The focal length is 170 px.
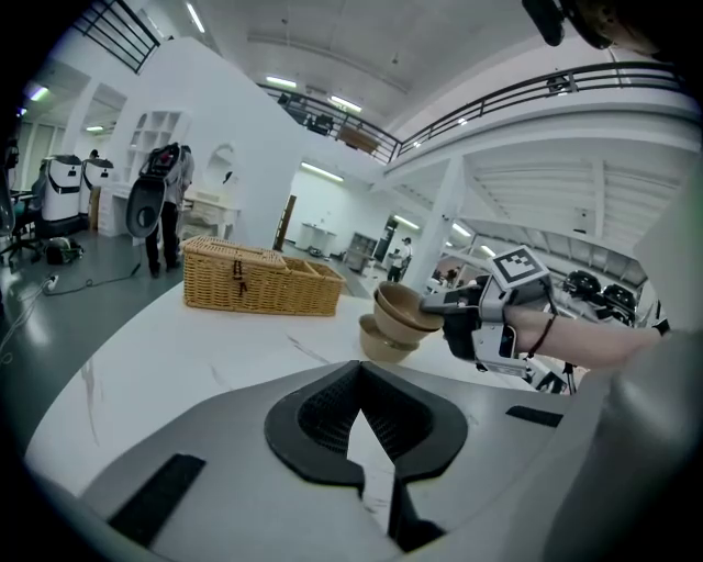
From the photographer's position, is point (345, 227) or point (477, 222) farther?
point (345, 227)

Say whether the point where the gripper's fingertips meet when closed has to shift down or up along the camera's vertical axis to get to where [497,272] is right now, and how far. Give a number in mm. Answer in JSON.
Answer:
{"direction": "up", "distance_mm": 63}

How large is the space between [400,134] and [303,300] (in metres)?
6.67

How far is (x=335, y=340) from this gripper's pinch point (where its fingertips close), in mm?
194

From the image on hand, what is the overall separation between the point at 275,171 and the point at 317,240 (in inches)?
109.30

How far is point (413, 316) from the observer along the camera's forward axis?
0.28m

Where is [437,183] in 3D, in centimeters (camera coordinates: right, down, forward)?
(168.9, -200.3, 296.2)

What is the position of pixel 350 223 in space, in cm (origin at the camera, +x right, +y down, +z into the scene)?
(-16.4, -178.3, 503.5)

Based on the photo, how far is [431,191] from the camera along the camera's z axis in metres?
3.58

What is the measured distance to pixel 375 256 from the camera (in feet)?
18.28

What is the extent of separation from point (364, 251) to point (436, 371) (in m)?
5.31

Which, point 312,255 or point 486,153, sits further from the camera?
point 312,255

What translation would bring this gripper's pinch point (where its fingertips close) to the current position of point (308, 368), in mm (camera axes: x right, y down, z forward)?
(-73, 66, 95)

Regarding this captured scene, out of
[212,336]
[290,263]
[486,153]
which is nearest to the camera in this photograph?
[212,336]

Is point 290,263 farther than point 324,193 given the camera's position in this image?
No

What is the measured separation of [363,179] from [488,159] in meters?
3.51

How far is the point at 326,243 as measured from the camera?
484.3 centimetres

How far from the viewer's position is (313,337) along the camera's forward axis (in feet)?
0.91

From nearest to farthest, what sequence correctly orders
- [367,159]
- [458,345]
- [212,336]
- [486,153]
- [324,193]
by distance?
[212,336] → [458,345] → [486,153] → [367,159] → [324,193]

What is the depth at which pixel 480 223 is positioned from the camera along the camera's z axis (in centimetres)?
153.1

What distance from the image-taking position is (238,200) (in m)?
1.92

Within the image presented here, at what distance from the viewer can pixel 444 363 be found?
319 mm

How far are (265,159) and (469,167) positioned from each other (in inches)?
108.82

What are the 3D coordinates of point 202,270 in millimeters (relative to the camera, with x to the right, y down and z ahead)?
(-237, -15, 202)

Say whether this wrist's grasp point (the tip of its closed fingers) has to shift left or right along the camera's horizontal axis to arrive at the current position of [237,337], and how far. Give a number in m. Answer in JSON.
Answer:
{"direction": "left", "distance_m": 0.178}

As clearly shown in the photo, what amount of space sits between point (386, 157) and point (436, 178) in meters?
2.04

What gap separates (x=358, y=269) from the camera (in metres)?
5.50
